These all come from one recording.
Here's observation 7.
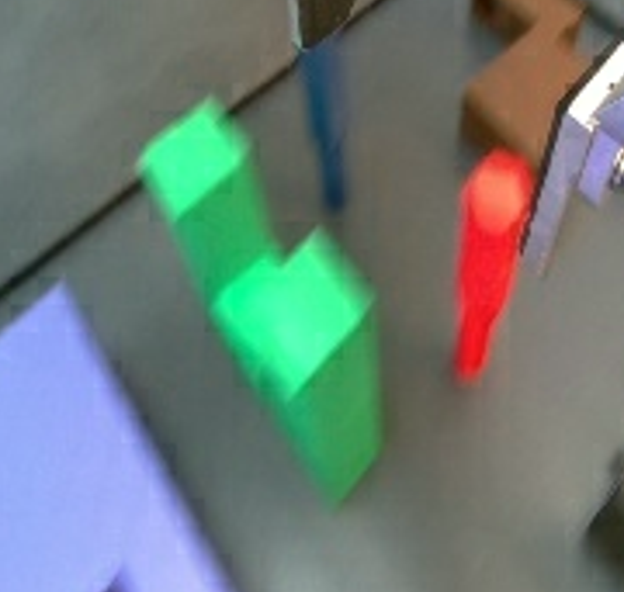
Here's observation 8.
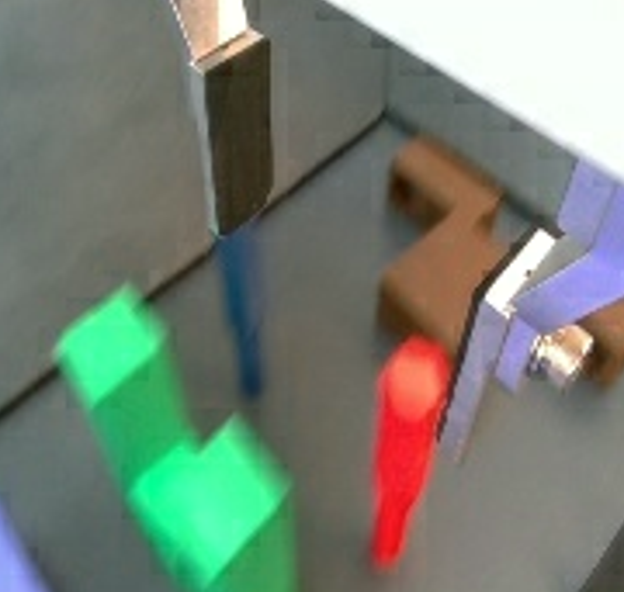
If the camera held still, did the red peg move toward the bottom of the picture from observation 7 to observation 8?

Yes.

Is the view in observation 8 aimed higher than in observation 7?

Yes.

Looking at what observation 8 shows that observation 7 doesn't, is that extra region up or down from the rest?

Up.

